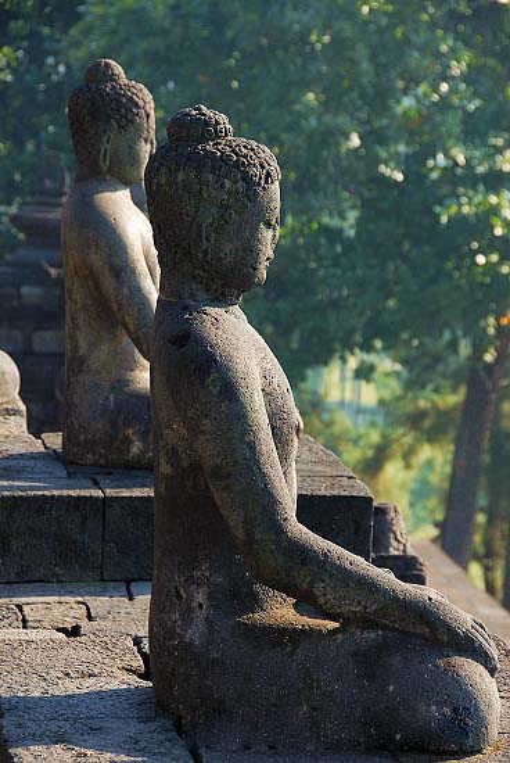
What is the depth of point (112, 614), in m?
9.978
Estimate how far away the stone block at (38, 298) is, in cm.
2291.2
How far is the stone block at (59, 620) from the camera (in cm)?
1002.1
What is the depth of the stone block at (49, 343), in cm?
2242.1
